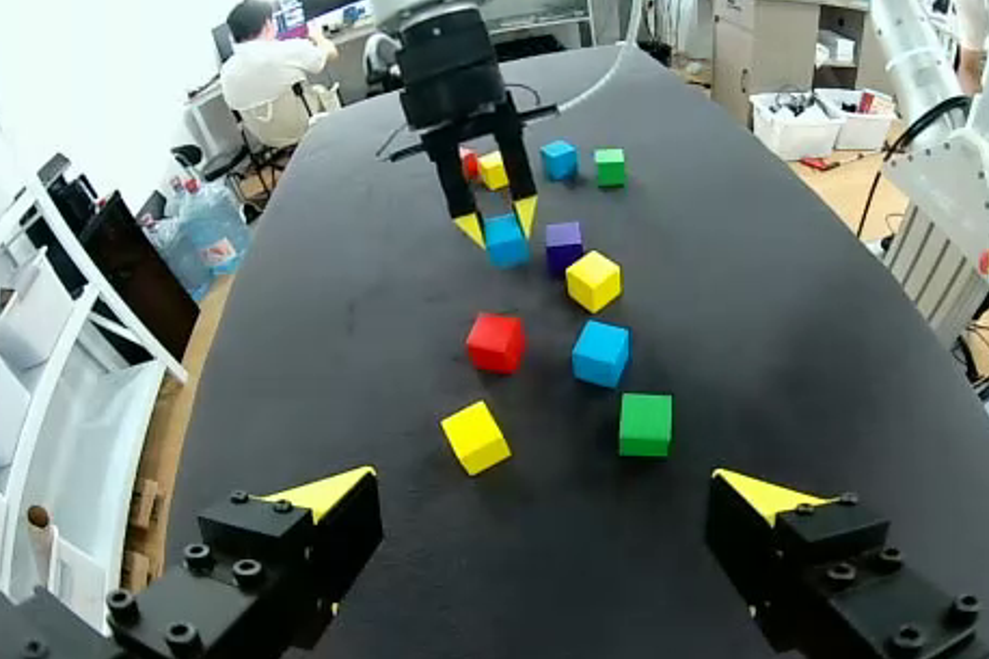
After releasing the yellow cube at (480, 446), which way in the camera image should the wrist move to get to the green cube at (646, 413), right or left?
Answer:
right
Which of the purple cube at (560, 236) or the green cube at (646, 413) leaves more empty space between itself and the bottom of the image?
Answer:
the purple cube
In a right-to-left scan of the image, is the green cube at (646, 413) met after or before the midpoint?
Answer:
before
